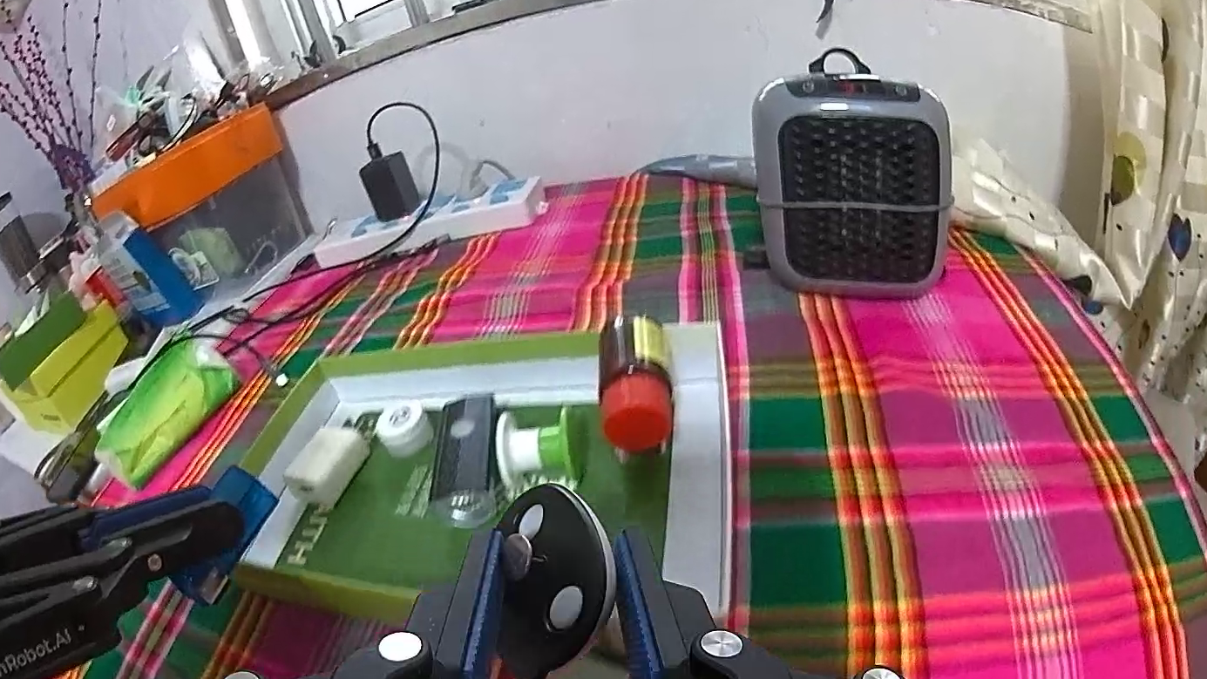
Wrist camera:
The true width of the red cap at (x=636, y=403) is 2.7cm.
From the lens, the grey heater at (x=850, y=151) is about 22.4cm away.
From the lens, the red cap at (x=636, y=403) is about 20.0cm away.
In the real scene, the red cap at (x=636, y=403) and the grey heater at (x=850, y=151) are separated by 18.1cm, point to point.
